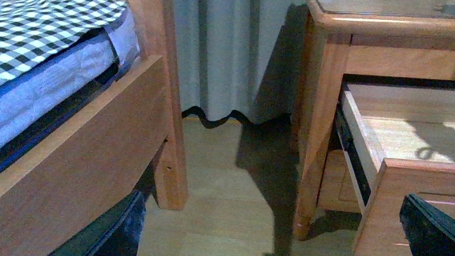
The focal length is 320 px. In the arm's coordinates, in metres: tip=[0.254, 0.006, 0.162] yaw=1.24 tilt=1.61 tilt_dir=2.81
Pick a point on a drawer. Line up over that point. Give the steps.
Drawer: at (424, 141)
Going straight down, the gripper lands: below the image
Offset right in the image ≈ 0.257 m
Offset up in the image ≈ 0.316 m
Image right, in the arm's axes = (cos(yaw), sin(yaw)) = (cos(1.24), sin(1.24)) = (0.325, 0.946)
Image up, in the arm's axes = (-sin(yaw), cos(yaw)) = (-0.946, 0.325)
Move = offset right × image right + offset up × image up = 0.257 × (0.325, 0.946) + 0.316 × (-0.946, 0.325) = (-0.215, 0.346) m
New position = tip + move = (0.254, 0.006) + (-0.215, 0.346) = (0.039, 0.352) m
Length of the move = √((-0.215)² + 0.346²) = 0.407 m
Lined up to begin with (within 0.02 m)? 0.407 ≥ 0.02, so no
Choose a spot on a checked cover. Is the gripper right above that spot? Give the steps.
Checked cover: at (30, 28)
Going straight down, the gripper lands: below the image
Offset right in the image ≈ -0.245 m
Offset up in the image ≈ 0.292 m
Image right, in the arm's axes = (cos(yaw), sin(yaw)) = (cos(1.24), sin(1.24)) = (0.325, 0.946)
Image up, in the arm's axes = (-sin(yaw), cos(yaw)) = (-0.946, 0.325)
Move = offset right × image right + offset up × image up = -0.245 × (0.325, 0.946) + 0.292 × (-0.946, 0.325) = (-0.356, -0.137) m
New position = tip + move = (0.254, 0.006) + (-0.356, -0.137) = (-0.102, -0.131) m
Length of the move = √((-0.356)² + (-0.137)²) = 0.381 m
Lined up (within 0.02 m)? 0.381 ≥ 0.02, so no
